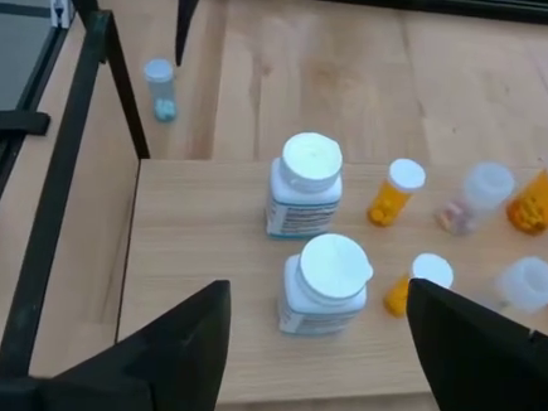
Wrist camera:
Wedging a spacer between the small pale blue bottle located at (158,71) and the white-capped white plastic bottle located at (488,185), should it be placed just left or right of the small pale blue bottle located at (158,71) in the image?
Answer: Right.
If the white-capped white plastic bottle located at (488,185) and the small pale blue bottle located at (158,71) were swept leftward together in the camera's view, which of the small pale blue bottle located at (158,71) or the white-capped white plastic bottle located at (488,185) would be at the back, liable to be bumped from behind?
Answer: The white-capped white plastic bottle.
